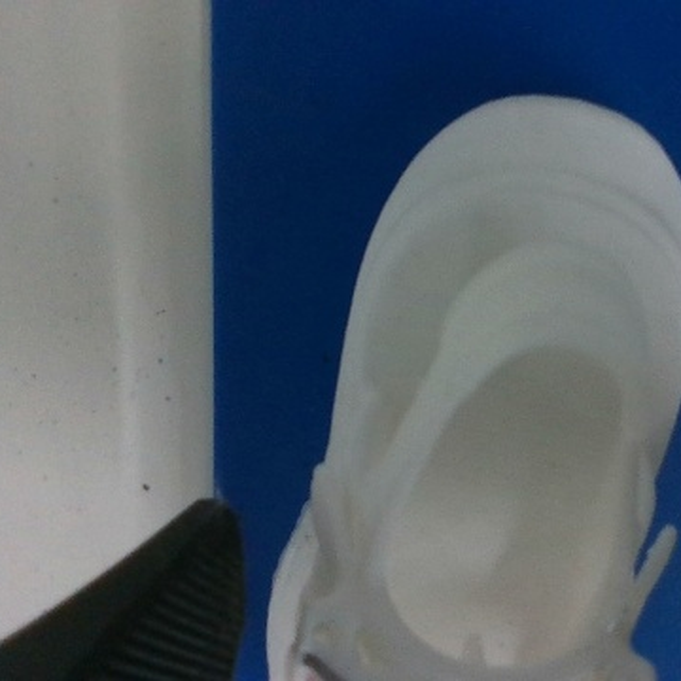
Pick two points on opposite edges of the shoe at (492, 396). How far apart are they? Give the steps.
True size ~ 5.5 cm
Edges: (339, 381), (676, 414)
Size in pixels = sqrt((676 - 339)**2 + (414 - 381)**2) = 339 px
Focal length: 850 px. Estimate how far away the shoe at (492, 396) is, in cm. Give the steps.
Distance = focal length * true size / size in pixels = 850 * 5.5 / 339 = 13.8 cm
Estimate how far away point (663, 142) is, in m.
0.125
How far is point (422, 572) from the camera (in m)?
0.140
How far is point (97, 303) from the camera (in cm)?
13.8
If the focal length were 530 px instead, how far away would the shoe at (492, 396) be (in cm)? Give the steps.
Distance = focal length * true size / size in pixels = 530 * 5.5 / 339 = 8.6 cm
